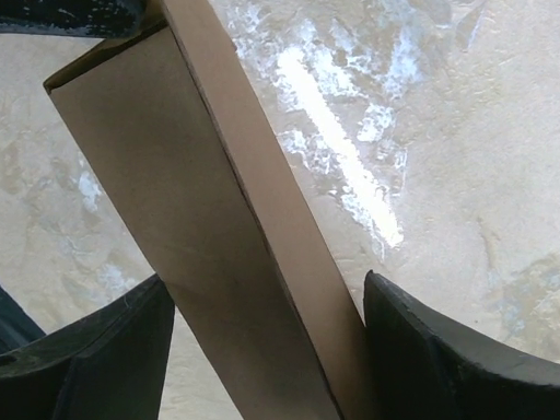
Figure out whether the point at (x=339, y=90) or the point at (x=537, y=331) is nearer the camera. point at (x=339, y=90)
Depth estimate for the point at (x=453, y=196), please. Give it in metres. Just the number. 0.236
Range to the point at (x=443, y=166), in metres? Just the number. 0.231
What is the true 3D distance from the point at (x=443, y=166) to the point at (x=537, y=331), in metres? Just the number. 0.124
